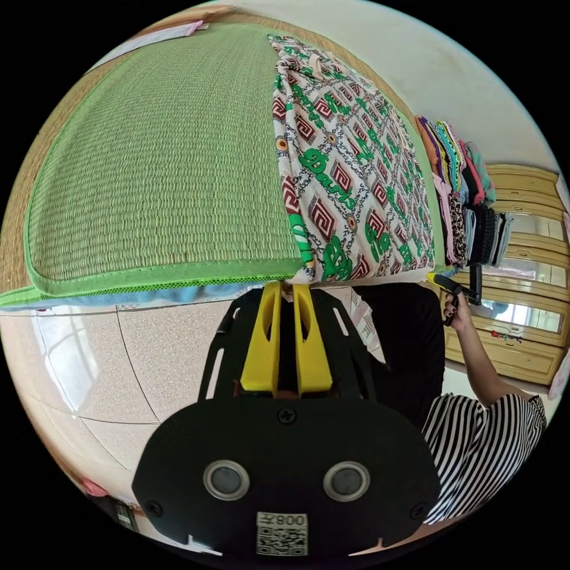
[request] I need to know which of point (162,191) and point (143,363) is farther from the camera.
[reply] Point (143,363).
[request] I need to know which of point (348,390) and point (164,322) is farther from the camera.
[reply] Point (164,322).
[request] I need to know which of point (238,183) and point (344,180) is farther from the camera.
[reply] Point (344,180).
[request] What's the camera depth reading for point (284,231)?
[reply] 18.6 centimetres.
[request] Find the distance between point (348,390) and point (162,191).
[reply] 20.9 centimetres.
